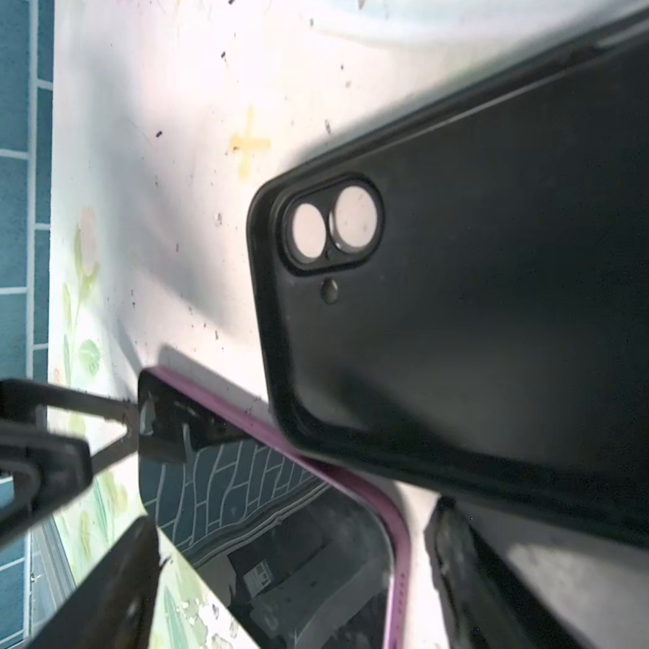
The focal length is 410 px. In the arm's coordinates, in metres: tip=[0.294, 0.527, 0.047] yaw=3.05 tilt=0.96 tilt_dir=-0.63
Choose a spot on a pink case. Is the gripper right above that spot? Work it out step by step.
Pink case: at (332, 473)
Spot straight below the gripper: (357, 498)
Error right in the image ≈ -0.009 m
Error up in the image ≈ 0.003 m
Image right, in the arm's axes = (cos(yaw), sin(yaw)) = (cos(3.05), sin(3.05)) = (-0.996, 0.091)
Image up, in the arm's axes = (-sin(yaw), cos(yaw)) = (-0.091, -0.996)
Move = error right * image right + error up * image up = -0.009 * (-0.996, 0.091) + 0.003 * (-0.091, -0.996) = (0.009, -0.004) m
New position = tip + move = (0.294, 0.527) + (0.009, -0.004) = (0.303, 0.523) m
Distance to move = sqrt(0.009^2 + (-0.004)^2) = 0.010 m
Lined up (within 0.02 m)? 0.010 < 0.02, so yes
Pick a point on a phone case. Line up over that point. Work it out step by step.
Phone case: at (582, 345)
Spot straight below the gripper: (357, 498)
Error right in the image ≈ 0.049 m
Error up in the image ≈ 0.044 m
Image right, in the arm's axes = (cos(yaw), sin(yaw)) = (cos(3.05), sin(3.05)) = (-0.996, 0.091)
Image up, in the arm's axes = (-sin(yaw), cos(yaw)) = (-0.091, -0.996)
Move = error right * image right + error up * image up = 0.049 * (-0.996, 0.091) + 0.044 * (-0.091, -0.996) = (-0.053, -0.039) m
New position = tip + move = (0.294, 0.527) + (-0.053, -0.039) = (0.241, 0.488) m
Distance to move = sqrt((-0.053)^2 + (-0.039)^2) = 0.066 m
Lined up before the move (within 0.02 m)? 0.066 >= 0.02, so no
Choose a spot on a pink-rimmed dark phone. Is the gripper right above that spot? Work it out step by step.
Pink-rimmed dark phone: at (287, 532)
Spot straight below the gripper: (357, 498)
Error right in the image ≈ -0.027 m
Error up in the image ≈ -0.020 m
Image right, in the arm's axes = (cos(yaw), sin(yaw)) = (cos(3.05), sin(3.05)) = (-0.996, 0.091)
Image up, in the arm's axes = (-sin(yaw), cos(yaw)) = (-0.091, -0.996)
Move = error right * image right + error up * image up = -0.027 * (-0.996, 0.091) + (-0.020) * (-0.091, -0.996) = (0.029, 0.017) m
New position = tip + move = (0.294, 0.527) + (0.029, 0.017) = (0.323, 0.544) m
Distance to move = sqrt(0.029^2 + 0.017^2) = 0.034 m
Lined up (within 0.02 m)? 0.034 >= 0.02, so no
